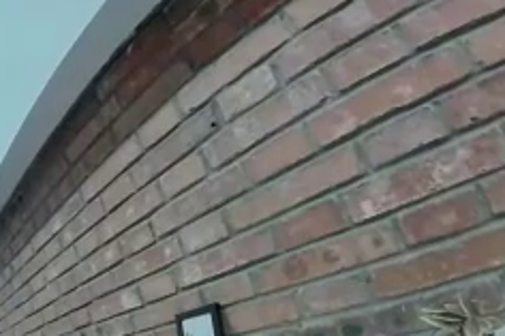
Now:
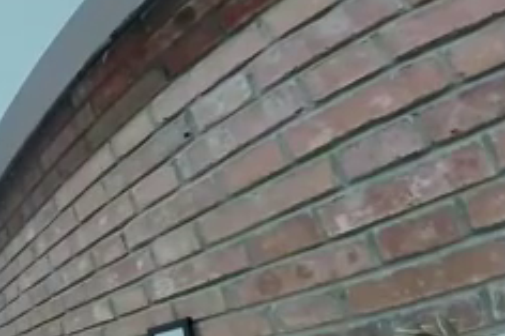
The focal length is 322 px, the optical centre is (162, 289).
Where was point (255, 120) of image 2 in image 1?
[281, 110]
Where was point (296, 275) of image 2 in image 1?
[322, 259]
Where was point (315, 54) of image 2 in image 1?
[338, 45]
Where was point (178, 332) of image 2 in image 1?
[206, 318]
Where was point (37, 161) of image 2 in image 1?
[63, 154]
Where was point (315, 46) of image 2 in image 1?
[337, 36]
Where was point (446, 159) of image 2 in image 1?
[466, 146]
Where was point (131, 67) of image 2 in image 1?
[156, 59]
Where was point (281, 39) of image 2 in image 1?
[304, 30]
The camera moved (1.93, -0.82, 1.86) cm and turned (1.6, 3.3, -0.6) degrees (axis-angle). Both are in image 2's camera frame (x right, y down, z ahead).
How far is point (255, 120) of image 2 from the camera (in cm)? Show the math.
Same point in image 1: (281, 110)
Lens distortion: too large to triangulate
Estimated depth ≈ 43.6 cm
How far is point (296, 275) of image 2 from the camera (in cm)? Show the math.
Same point in image 1: (322, 259)
Lens distortion: too large to triangulate
Estimated depth ≈ 45.8 cm
